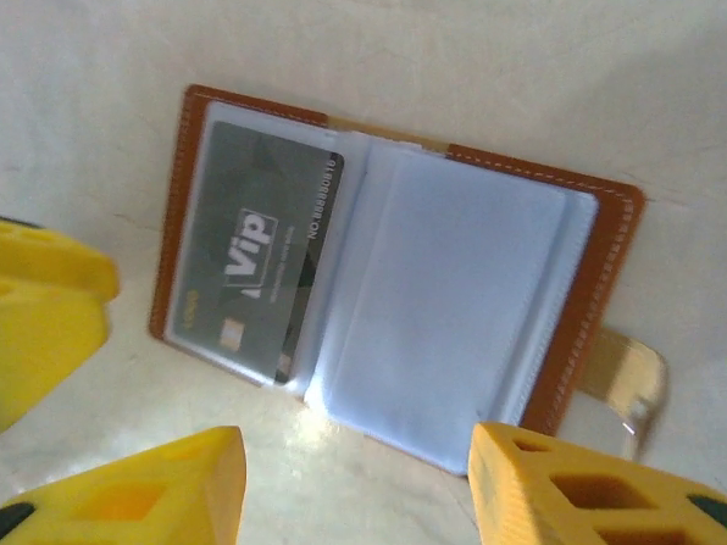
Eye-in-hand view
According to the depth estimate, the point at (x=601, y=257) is fourteen centimetres from the camera.
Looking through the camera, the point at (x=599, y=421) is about fifteen centimetres away.
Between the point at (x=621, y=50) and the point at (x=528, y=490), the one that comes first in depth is the point at (x=528, y=490).
